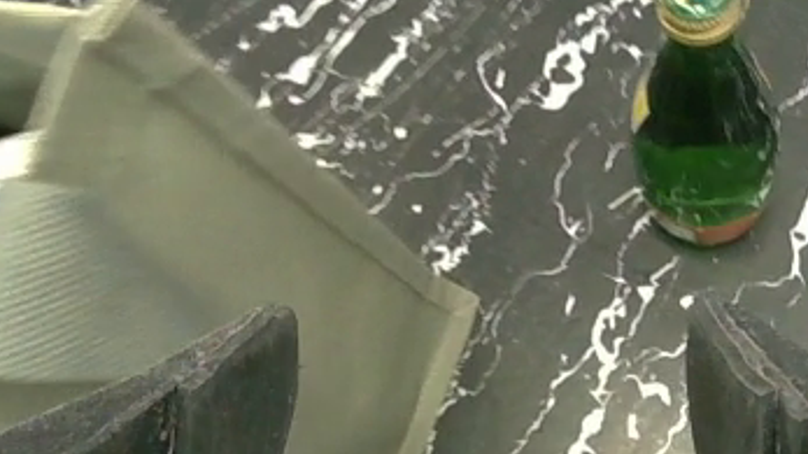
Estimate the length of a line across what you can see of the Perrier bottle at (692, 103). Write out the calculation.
Real size ≈ 5.3 cm
Edge pixels: (635, 108), (767, 98)
Apparent size = √((767 − 635)² + (108 − 98)²) = 132 px
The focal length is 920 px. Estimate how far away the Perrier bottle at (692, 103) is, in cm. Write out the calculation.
Distance = focal length × real size ÷ apparent size = 920 × 5.3 ÷ 132 = 36.9 cm
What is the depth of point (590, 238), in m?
0.48
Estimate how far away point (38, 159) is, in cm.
19.1
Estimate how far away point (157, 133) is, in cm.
22.5
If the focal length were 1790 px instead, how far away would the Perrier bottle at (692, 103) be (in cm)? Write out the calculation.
Distance = focal length × real size ÷ apparent size = 1790 × 5.3 ÷ 132 = 71.9 cm
